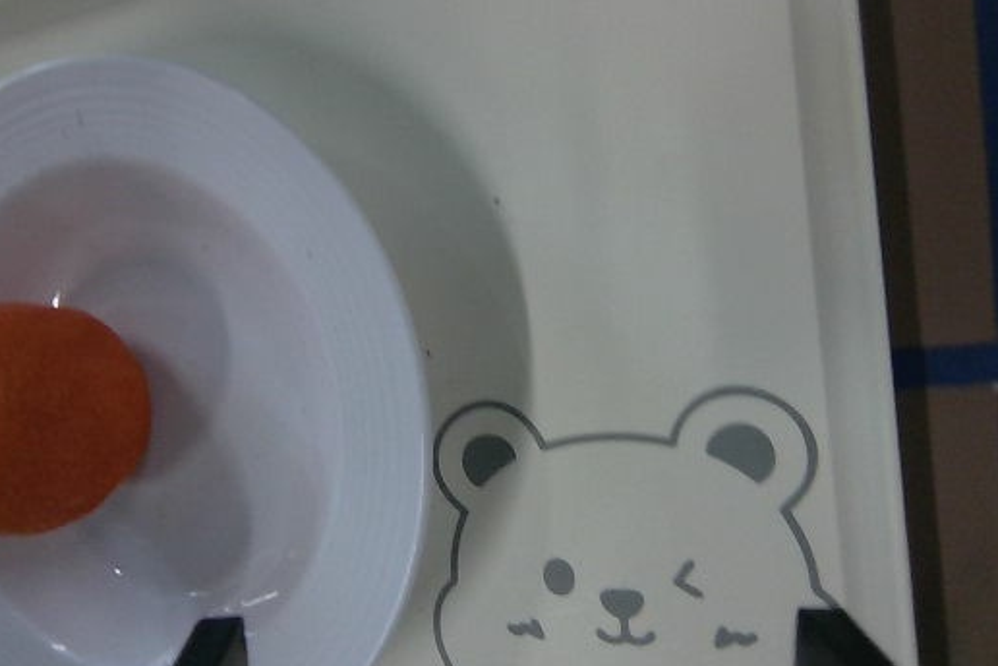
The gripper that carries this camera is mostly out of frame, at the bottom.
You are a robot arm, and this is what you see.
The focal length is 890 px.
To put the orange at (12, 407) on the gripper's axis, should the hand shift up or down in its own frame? Move the gripper up.
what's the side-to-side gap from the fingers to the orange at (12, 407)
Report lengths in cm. It comes to 13.2 cm to the left.
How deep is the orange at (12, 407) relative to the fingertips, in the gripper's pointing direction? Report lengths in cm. Approximately 8.8 cm.
